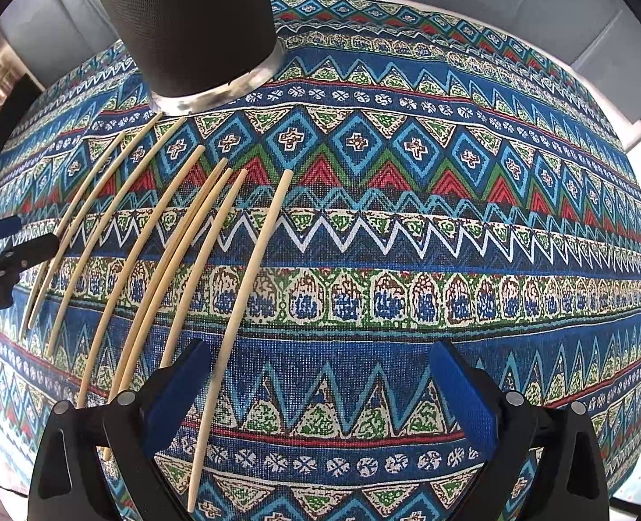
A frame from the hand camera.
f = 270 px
point column 337, row 176 depth value (centimeters): 13.5
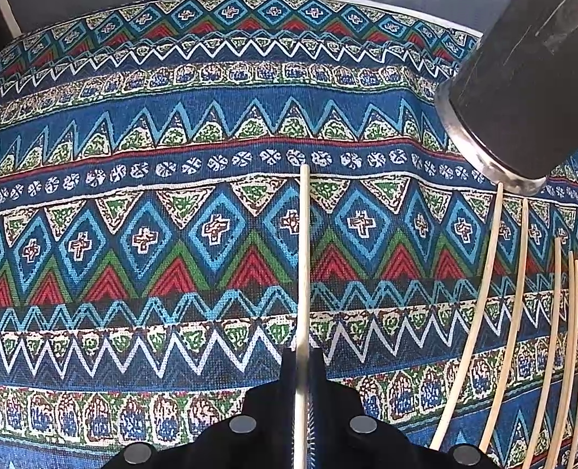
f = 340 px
point column 88, row 237 depth value (centimeters): 17.5
